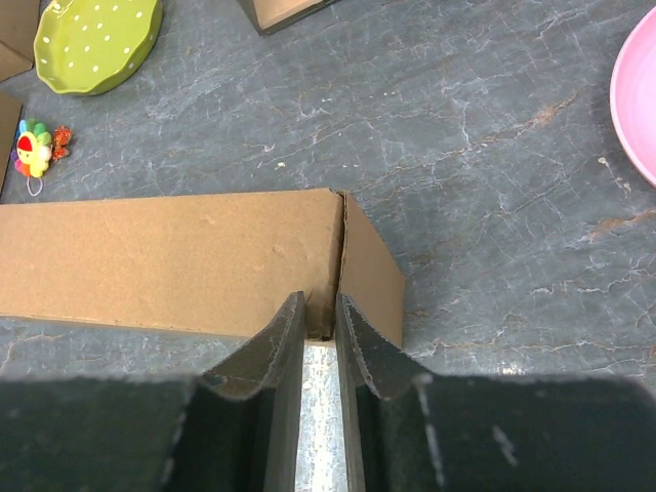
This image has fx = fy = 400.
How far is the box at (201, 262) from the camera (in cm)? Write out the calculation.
Actual size ≈ 6.1 cm
Endpoints: (197, 333), (205, 195)
Apparent size = √((205 - 197)² + (333 - 195)²) = 138 px
Distance = focal length × actual size / apparent size = 400 × 6.1 / 138 = 17.7 cm
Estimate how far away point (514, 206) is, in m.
0.311
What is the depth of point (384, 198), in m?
0.346
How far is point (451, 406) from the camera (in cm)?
3.2
